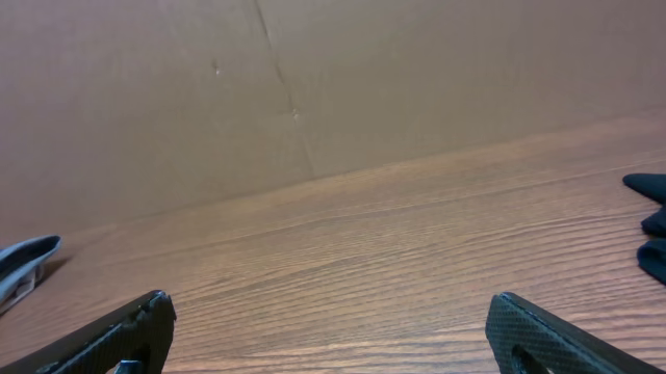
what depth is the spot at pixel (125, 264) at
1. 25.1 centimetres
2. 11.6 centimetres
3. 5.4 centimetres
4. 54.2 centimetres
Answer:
4. 54.2 centimetres
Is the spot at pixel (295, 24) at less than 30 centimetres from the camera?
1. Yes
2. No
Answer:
2. No
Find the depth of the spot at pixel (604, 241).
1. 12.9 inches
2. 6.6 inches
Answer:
1. 12.9 inches
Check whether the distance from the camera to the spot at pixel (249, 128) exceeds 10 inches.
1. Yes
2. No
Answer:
1. Yes
